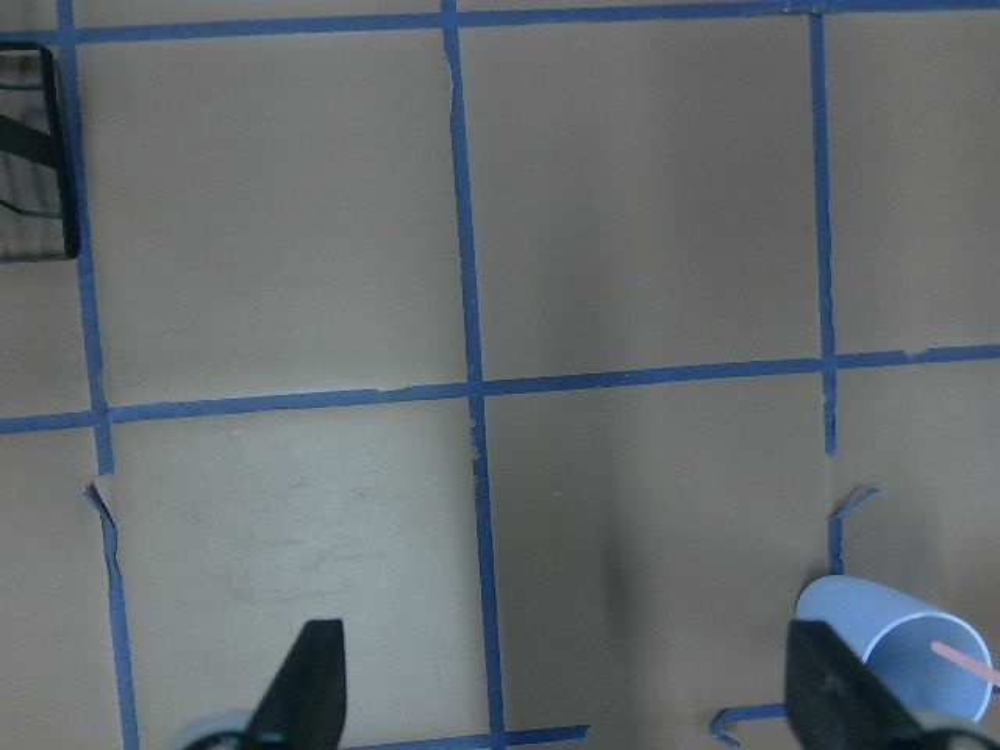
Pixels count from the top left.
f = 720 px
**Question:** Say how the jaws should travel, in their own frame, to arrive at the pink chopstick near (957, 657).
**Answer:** right 0.248 meters, then down 0.129 meters, then forward 0.240 meters

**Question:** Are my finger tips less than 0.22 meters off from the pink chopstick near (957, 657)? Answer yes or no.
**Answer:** no

